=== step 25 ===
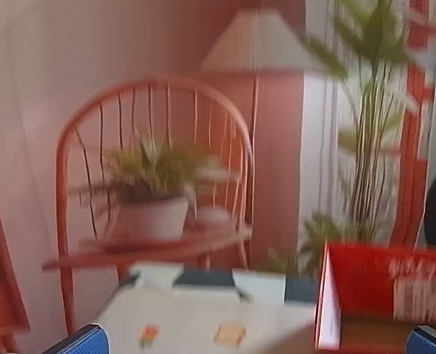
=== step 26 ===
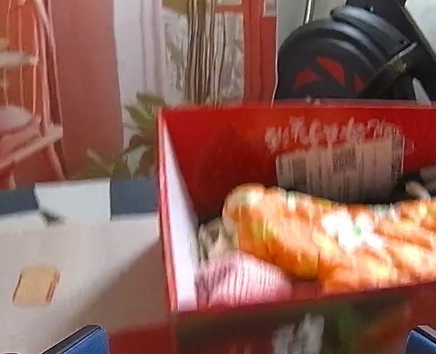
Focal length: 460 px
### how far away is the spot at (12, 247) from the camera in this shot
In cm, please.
43 centimetres from the camera.

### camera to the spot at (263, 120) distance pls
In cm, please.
Its depth is about 40 centimetres.

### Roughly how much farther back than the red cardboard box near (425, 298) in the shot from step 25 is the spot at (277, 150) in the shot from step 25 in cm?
The spot at (277, 150) in the shot from step 25 sits 40 centimetres further back.

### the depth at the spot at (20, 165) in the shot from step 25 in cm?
Around 84 centimetres.

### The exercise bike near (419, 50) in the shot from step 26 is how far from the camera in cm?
I'd say 99 centimetres.

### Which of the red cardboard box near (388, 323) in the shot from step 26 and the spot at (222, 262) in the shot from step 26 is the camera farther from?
The spot at (222, 262) in the shot from step 26, by depth.

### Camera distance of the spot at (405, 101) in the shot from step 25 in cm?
It's about 106 centimetres away.

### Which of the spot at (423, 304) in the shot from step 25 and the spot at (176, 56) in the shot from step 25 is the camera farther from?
The farther one is the spot at (176, 56) in the shot from step 25.

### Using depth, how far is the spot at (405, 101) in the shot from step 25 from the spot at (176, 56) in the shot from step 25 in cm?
About 57 centimetres.

